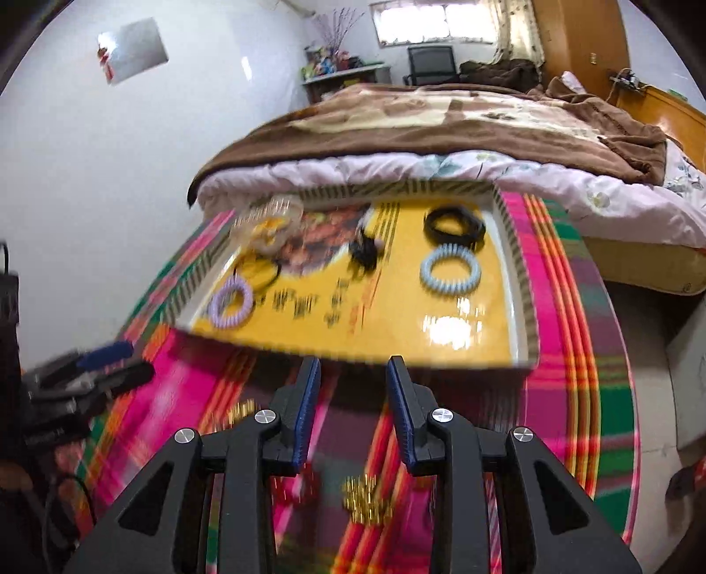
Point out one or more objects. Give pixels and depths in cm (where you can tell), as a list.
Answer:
- purple spiral band [230, 306]
- yellow printed tray [525, 283]: 16.7 cm
- black band [455, 223]
- pale blue spiral band [449, 270]

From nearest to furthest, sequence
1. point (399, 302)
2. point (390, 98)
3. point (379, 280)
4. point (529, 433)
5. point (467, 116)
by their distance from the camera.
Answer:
point (529, 433), point (399, 302), point (379, 280), point (467, 116), point (390, 98)

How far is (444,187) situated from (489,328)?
0.604 feet

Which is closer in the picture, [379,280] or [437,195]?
[379,280]

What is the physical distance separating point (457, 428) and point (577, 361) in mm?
154

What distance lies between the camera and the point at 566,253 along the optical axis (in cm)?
21.0

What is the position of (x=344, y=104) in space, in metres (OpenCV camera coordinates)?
(-0.027, -0.806, 0.937)

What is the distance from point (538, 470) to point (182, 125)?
1.786m

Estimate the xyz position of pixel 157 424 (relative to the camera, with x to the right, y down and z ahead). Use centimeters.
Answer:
(-18.2, 12.0, 18.7)

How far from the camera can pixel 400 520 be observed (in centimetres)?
11.5

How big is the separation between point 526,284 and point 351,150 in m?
0.599

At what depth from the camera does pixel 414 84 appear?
6.211ft

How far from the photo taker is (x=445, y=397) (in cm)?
16.1

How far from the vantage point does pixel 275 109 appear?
1.748 m

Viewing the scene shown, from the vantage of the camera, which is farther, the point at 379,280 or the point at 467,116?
the point at 467,116

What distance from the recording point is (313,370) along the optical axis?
0.360ft

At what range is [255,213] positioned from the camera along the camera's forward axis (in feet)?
0.970

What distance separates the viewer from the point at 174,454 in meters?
0.056
